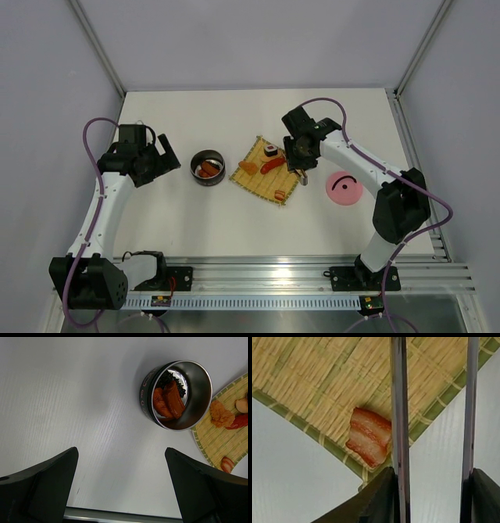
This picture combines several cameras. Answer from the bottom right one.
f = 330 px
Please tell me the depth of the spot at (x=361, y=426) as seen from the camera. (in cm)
Close to 24.9 cm.
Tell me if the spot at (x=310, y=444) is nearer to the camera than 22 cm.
no
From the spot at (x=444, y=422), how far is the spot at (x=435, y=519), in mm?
Roughly 103 mm.
